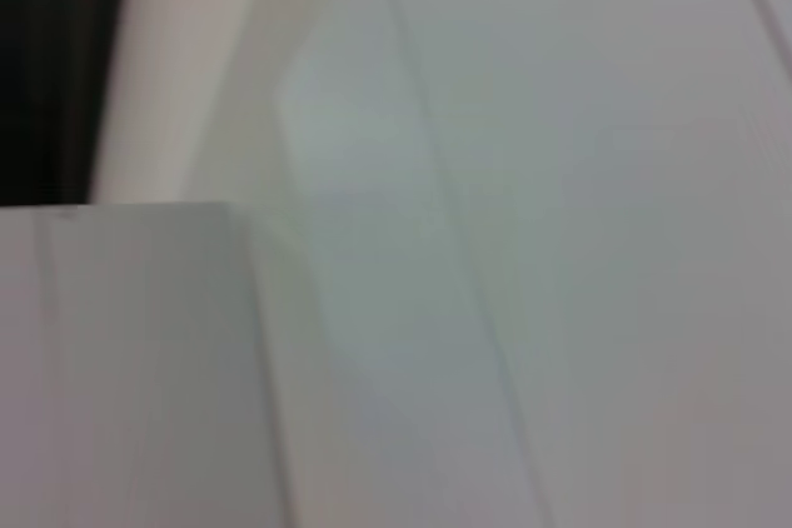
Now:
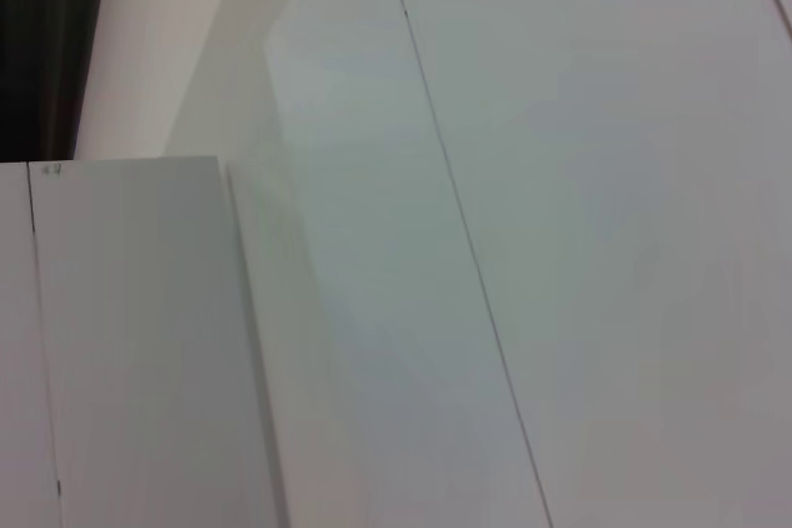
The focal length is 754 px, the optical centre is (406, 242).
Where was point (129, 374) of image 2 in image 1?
[136, 424]
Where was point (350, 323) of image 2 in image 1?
[359, 376]
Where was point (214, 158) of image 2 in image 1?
[228, 204]
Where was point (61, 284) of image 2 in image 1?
[71, 331]
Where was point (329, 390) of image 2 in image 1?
[337, 445]
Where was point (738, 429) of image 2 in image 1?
[761, 509]
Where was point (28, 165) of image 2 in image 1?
[37, 210]
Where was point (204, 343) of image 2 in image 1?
[213, 392]
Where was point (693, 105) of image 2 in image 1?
[708, 166]
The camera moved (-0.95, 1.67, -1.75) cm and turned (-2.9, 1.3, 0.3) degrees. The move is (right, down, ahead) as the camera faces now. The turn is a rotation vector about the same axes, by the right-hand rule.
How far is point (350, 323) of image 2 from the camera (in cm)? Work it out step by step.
In image 1: (359, 376)
Lens distortion: small
Corrected for the turn = (359, 376) rotated by (2.9, -1.3, -0.3) degrees = (343, 337)
Parallax in y = 337 - 323 = 14 px
Pixels from centre = 337 - 242 = 95 px
Depth = (focal length * move down - pixels from centre * move ahead) / parallax = (754 * 1.67 - 95 * (-1.75)) / 14 = (1259.18 - (-166.25)) / 14 = 1425.43 / 14 = 101.8 cm
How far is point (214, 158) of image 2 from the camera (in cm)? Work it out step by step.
In image 1: (228, 204)
Lens distortion: small
Corrected for the turn = (228, 204) rotated by (2.9, -1.3, -0.3) degrees = (209, 166)
Parallax in y = 166 - 158 = 8 px, too small to triangulate
Depth by eye ≈ 155.1 cm
